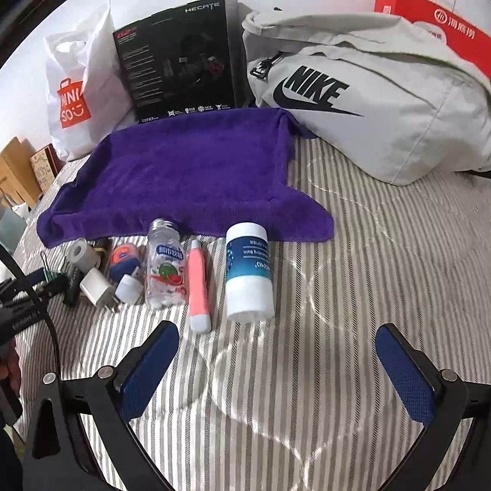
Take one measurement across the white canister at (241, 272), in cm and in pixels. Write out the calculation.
Real size ≈ 3.4 cm
Edges: (226, 274), (271, 271)
Size in pixels = √((271 - 226)² + (274 - 271)²) = 45 px
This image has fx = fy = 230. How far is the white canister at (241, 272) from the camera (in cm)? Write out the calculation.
Depth = focal length · real size / size in pixels = 230 · 3.4 / 45 = 17.4 cm
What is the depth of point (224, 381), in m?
0.154
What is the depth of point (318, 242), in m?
0.214
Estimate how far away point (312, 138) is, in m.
0.307
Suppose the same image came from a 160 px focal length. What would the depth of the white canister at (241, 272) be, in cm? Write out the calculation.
Depth = focal length · real size / size in pixels = 160 · 3.4 / 45 = 12.1 cm
